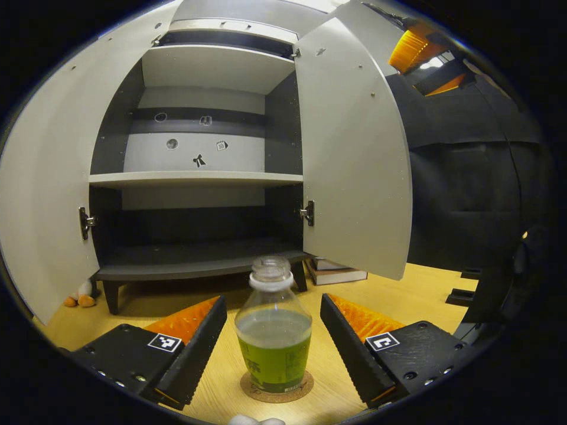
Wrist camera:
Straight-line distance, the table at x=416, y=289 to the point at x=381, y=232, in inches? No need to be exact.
12 in

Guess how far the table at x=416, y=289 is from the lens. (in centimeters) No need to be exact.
36 cm

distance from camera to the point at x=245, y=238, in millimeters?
592 mm

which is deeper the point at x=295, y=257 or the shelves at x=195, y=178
the point at x=295, y=257

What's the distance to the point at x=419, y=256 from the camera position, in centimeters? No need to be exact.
85 cm

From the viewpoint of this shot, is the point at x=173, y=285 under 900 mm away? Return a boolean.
true

